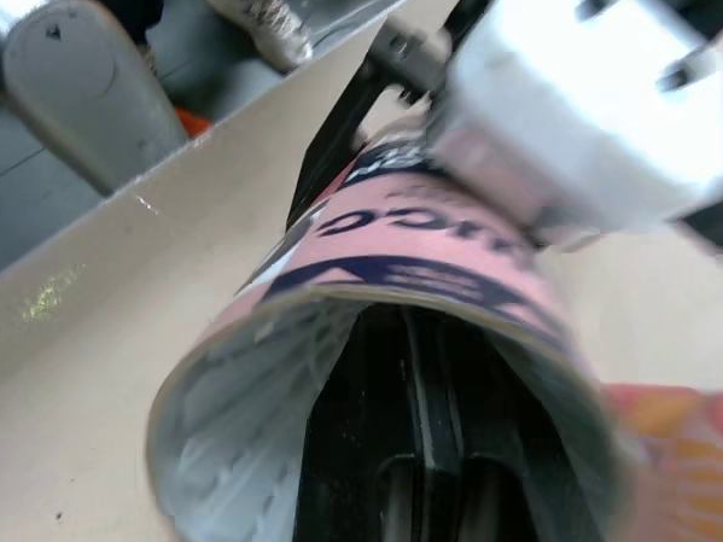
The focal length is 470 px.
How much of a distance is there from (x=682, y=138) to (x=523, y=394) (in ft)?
0.148

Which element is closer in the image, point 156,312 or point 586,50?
point 586,50

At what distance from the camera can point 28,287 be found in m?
0.158

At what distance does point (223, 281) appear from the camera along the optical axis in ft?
0.596

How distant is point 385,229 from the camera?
0.220 ft

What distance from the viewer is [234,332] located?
0.197 feet

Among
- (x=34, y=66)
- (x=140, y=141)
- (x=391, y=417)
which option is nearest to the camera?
(x=391, y=417)

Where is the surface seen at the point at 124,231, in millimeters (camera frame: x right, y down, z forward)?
(-85, -14, 171)

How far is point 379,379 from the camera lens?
0.213 feet

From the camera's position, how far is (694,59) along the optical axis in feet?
0.246

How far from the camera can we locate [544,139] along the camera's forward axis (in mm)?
72

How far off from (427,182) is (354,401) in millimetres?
42

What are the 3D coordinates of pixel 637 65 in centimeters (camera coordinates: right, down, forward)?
(4.2, -3.2, 7.1)

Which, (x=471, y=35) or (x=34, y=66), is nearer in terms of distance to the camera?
(x=471, y=35)

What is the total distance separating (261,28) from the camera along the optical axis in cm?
94.3

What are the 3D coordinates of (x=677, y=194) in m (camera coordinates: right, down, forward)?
(0.047, -0.011, 0.069)

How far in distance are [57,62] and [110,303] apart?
0.681 ft

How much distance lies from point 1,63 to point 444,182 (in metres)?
0.305

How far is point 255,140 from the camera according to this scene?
0.193 m

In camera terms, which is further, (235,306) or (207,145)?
(207,145)

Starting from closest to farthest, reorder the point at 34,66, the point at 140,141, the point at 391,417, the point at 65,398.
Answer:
the point at 391,417 < the point at 65,398 < the point at 34,66 < the point at 140,141

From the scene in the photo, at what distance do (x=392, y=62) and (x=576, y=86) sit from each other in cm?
6.2

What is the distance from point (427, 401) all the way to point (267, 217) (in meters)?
0.143
